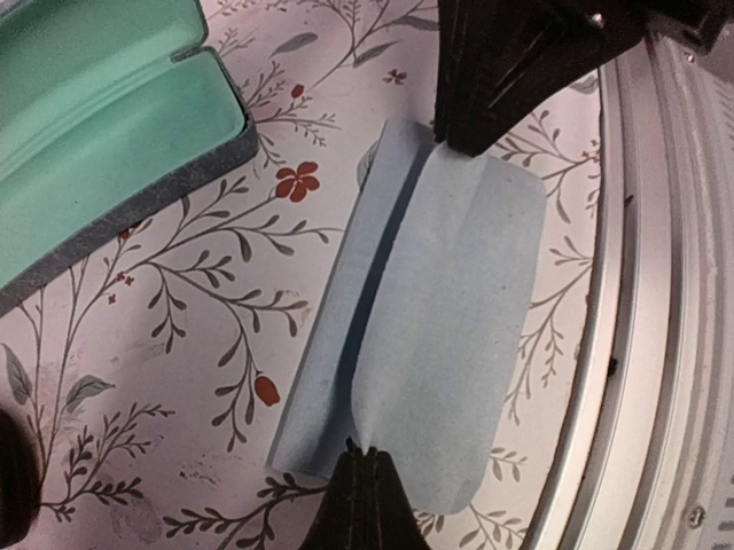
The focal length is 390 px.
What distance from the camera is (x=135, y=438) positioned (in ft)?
0.379

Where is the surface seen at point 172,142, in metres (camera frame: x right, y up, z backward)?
(-0.083, 0.055, -0.150)

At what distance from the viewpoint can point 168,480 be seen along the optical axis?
111 millimetres

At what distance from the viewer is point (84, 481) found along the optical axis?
10.9cm

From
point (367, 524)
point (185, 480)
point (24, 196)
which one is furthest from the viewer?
point (24, 196)

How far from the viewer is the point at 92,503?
4.18 inches

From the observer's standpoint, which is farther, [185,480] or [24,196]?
[24,196]

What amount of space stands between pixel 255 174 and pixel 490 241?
9.4 centimetres

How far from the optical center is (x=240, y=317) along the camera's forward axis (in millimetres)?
130

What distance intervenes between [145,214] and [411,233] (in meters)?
0.103

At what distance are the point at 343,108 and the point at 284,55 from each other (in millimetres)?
47

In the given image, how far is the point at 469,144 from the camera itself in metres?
0.121

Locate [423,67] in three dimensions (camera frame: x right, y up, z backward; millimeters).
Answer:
(28, 96, -166)

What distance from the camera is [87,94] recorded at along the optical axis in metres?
0.137

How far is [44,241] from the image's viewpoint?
5.37 inches

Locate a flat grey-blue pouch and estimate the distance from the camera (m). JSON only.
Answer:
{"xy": [447, 332], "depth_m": 0.128}

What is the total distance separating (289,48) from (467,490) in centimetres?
20.4

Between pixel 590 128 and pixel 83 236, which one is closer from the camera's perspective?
pixel 83 236
